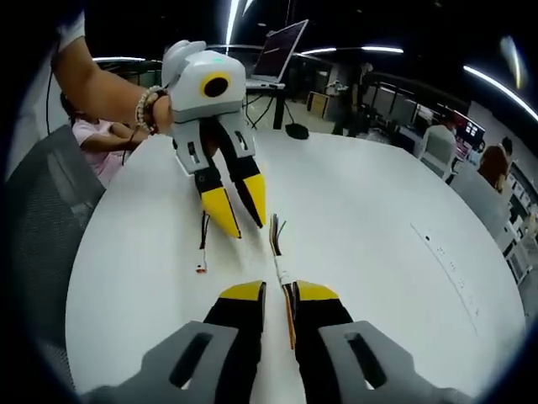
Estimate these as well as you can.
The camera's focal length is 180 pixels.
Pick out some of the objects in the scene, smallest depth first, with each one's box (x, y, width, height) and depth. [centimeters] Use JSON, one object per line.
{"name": "wire cable connector", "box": [270, 214, 28, 135], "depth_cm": 16.0}
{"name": "beaded bracelet", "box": [135, 86, 33, 48], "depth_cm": 16.0}
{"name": "wire cable connector", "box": [196, 210, 13, 64], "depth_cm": 16.5}
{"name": "black computer mouse", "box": [285, 123, 24, 17], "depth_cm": 50.4}

